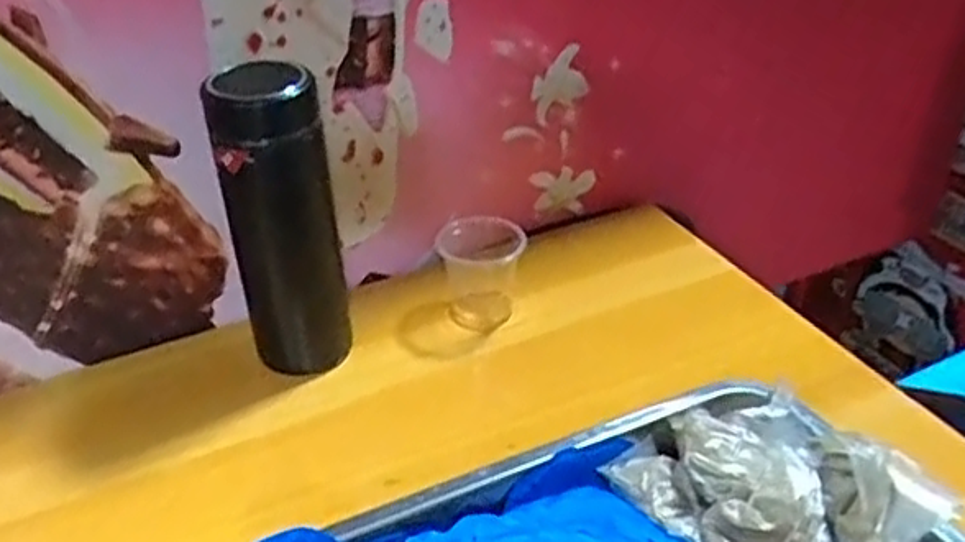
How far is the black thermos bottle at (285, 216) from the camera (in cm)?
63.9
